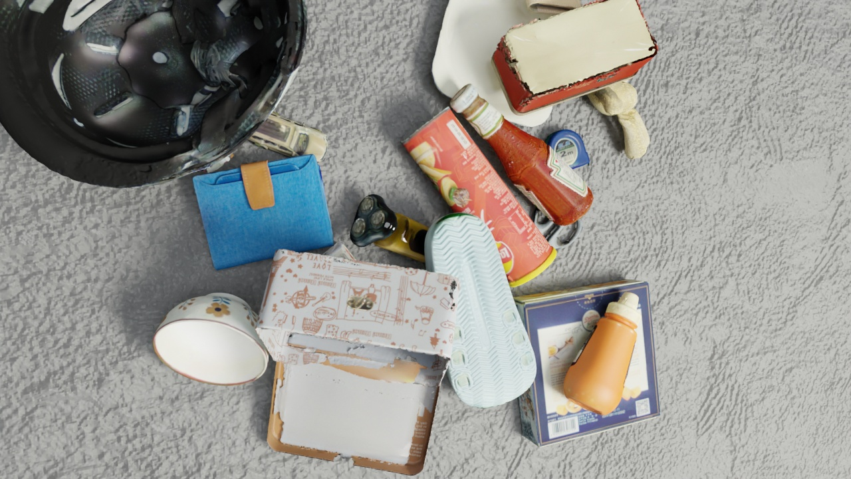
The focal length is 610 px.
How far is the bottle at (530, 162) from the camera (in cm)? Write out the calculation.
Opposite edges: (457, 92), (582, 216)
Actual size parallel to the image plane ≈ 20.7 cm
Size in the image = √((582 - 457)² + (216 - 92)²) = 176 px
Distance = focal length · actual size / size in the image = 610 · 20.7 / 176 = 71.7 cm
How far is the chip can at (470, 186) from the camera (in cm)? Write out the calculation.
Opposite edges: (423, 124), (536, 277)
Actual size parallel to the image plane ≈ 22.0 cm
Size in the image = √((536 - 423)² + (277 - 124)²) = 190 px
Distance = focal length · actual size / size in the image = 610 · 22.0 / 190 = 70.6 cm
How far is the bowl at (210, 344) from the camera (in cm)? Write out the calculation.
Opposite edges: (152, 344), (264, 345)
Actual size parallel to the image plane ≈ 11.5 cm
Size in the image = √((264 - 152)² + (345 - 344)²) = 112 px
Distance = focal length · actual size / size in the image = 610 · 11.5 / 112 = 62.6 cm
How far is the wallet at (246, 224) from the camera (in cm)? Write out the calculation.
Opposite edges: (202, 223), (326, 199)
Actual size parallel to the image plane ≈ 13.6 cm
Size in the image = √((326 - 202)² + (223 - 199)²) = 126 px
Distance = focal length · actual size / size in the image = 610 · 13.6 / 126 = 65.8 cm
